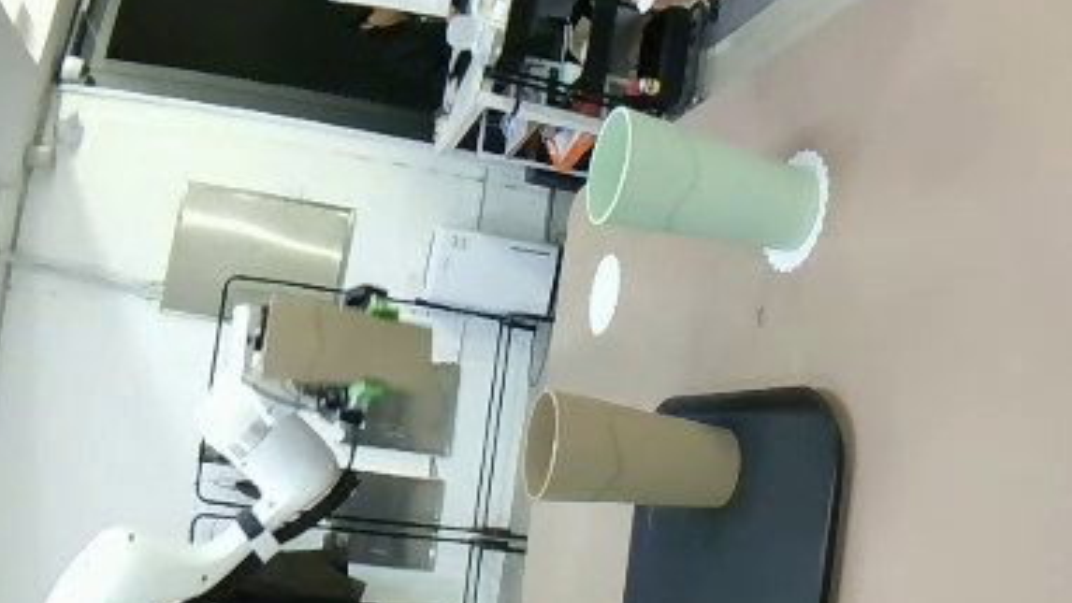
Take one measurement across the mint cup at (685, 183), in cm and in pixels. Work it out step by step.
Real size ≈ 17.9 cm
Endpoints: (593, 160), (824, 218)
Size in pixels = √((824 − 593)² + (218 − 160)²) = 238 px
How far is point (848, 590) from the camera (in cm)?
63.8
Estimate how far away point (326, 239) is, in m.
4.475
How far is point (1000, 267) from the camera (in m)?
0.530
